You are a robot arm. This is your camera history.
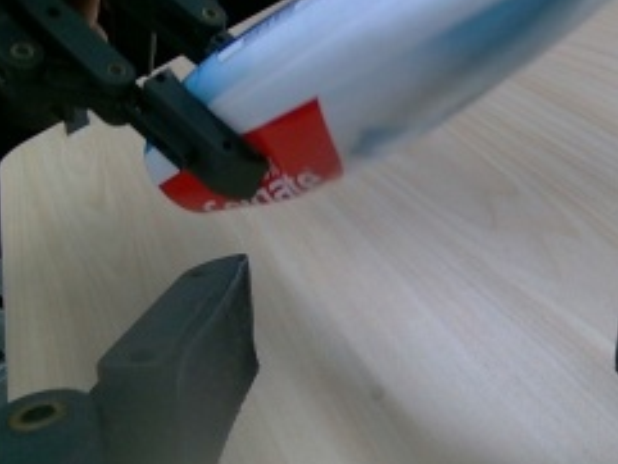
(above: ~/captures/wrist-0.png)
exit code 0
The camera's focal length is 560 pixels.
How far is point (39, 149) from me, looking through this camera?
0.506 m
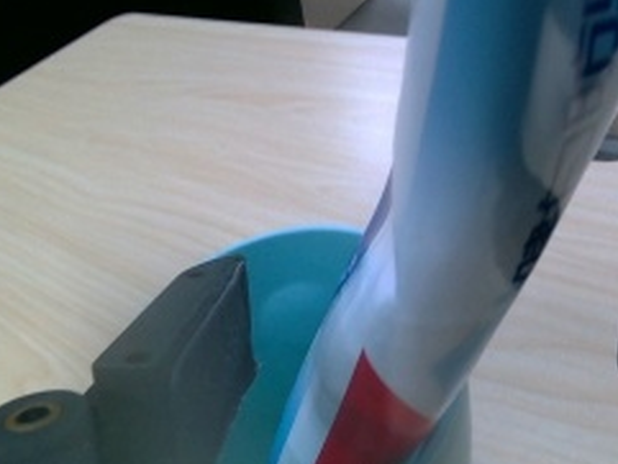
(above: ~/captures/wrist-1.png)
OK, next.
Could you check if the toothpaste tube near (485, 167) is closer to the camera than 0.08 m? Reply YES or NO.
YES
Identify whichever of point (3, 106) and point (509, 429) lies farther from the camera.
Point (3, 106)
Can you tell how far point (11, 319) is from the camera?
0.333 m
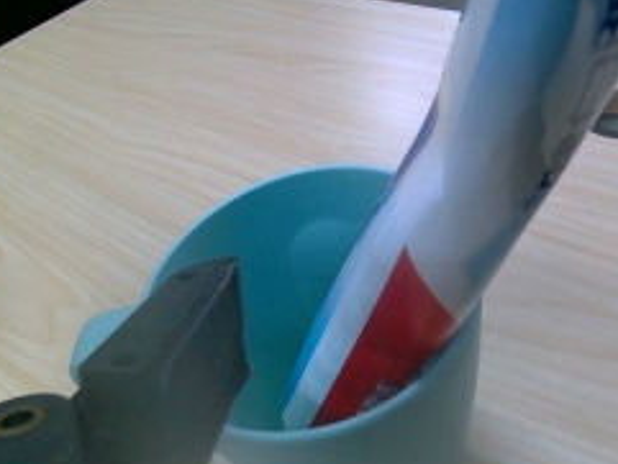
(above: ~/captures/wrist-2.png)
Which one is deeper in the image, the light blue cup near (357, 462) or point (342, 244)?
Point (342, 244)
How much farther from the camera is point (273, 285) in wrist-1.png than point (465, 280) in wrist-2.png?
0.076 m
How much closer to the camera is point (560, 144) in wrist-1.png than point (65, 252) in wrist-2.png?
0.284 m
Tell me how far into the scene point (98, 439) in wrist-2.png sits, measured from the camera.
0.069 m
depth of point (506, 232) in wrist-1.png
0.062 m
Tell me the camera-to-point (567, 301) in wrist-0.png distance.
0.210 m
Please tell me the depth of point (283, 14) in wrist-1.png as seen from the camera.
1.374 m
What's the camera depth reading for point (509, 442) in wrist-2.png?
0.197 m
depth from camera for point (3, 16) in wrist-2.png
1.161 m
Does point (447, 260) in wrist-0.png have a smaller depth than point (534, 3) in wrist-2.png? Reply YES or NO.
NO
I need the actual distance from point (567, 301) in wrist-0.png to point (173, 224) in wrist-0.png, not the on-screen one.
0.236 m
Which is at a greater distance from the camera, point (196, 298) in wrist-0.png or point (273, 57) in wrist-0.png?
Point (273, 57) in wrist-0.png
